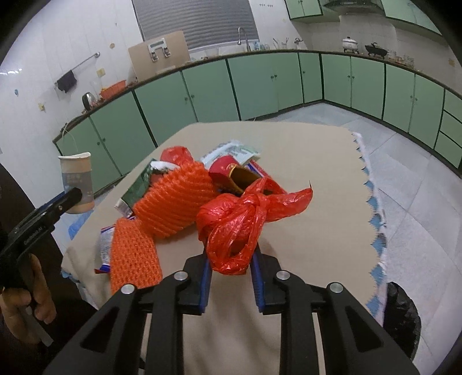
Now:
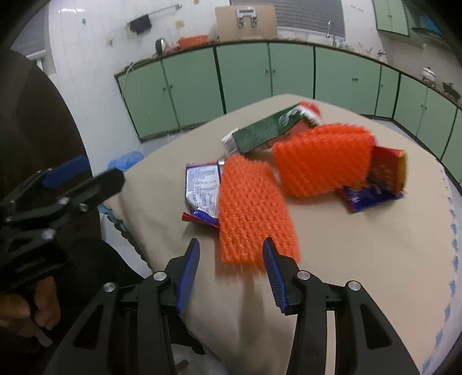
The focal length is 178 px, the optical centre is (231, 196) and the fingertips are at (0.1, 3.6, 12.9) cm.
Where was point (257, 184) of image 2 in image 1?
[131, 239]
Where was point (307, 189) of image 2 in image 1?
[166, 231]
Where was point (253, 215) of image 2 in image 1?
[126, 265]
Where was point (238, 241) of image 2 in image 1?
[118, 283]
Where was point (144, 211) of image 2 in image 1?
[85, 270]
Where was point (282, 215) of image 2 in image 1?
[147, 258]
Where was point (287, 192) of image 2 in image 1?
[159, 236]
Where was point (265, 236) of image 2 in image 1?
[132, 277]
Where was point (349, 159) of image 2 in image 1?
[185, 197]
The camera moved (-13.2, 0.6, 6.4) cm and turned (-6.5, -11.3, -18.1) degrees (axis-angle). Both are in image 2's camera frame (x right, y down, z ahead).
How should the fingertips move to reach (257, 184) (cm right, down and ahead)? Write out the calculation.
Same point in image 1: (131, 239)
Lens distortion: too large to triangulate
Depth by eye ≈ 17.6 cm
Right of the camera = (x - centre x) × depth / focal length = (257 - 231) × 17.6 / 178 = 2.6 cm
Down from the camera = (y - centre y) × depth / focal length = (184 - 196) × 17.6 / 178 = -1.2 cm
Offset = (right, down, depth) - fingertips = (2.6, -1.2, 17.6) - (0.1, 3.6, 12.9) = (2.5, -4.8, 4.7) cm
Would closing now pinch that exact spot? no
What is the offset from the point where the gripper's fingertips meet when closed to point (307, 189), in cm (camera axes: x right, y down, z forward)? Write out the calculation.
Same point in image 1: (166, 231)
Lens distortion: too large to triangulate
Depth by eye ≈ 18.2 cm
Right of the camera ≈ 8.4 cm
Down from the camera ≈ -0.8 cm
Offset = (right, down, depth) - fingertips = (8.4, -0.8, 18.2) - (0.1, 3.6, 12.9) = (8.3, -4.4, 5.3) cm
Would closing now pinch that exact spot? no
